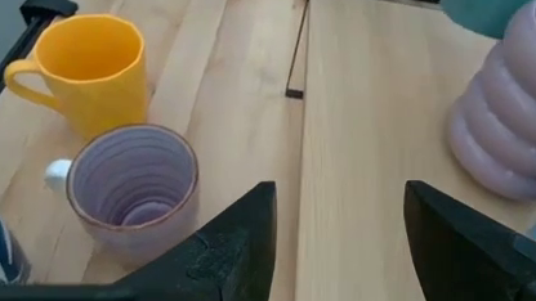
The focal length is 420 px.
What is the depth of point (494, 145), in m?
0.244
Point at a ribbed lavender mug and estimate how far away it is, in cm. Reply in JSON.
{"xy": [126, 182], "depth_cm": 33.8}
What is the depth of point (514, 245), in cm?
7.1
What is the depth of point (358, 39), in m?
0.348
